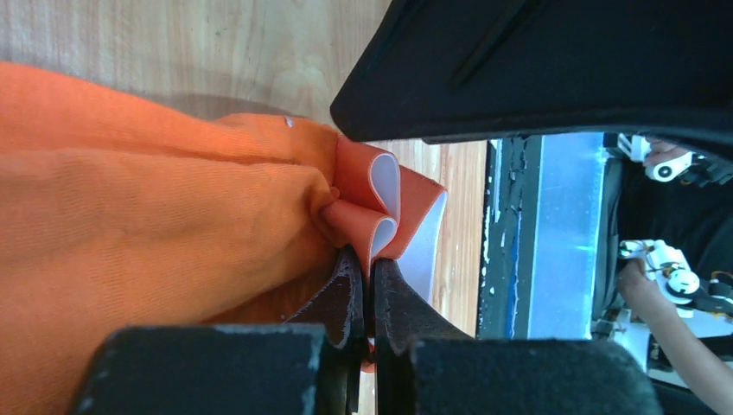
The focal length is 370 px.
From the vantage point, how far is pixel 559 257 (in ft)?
1.555

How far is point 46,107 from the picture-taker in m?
0.073

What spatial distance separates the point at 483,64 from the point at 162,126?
0.076 metres

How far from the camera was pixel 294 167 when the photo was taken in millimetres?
110

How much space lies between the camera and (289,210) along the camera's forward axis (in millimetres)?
112

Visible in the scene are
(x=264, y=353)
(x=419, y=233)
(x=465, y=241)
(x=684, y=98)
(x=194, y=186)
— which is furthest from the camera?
(x=465, y=241)

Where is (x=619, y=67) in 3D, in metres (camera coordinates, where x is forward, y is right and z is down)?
(0.070, 0.047, -0.027)

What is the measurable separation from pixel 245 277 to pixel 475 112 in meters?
0.074

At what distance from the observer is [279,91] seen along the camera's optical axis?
12.9cm

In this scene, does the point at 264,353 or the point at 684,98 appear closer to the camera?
the point at 264,353

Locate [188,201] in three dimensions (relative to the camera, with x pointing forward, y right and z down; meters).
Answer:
(0.087, -0.043, -0.002)

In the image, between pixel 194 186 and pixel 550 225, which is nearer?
pixel 194 186

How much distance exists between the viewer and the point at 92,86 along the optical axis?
0.079m

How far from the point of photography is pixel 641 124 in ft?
0.215

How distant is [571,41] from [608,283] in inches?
39.42

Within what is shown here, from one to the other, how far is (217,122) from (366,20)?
0.090 meters

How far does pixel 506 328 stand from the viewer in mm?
337
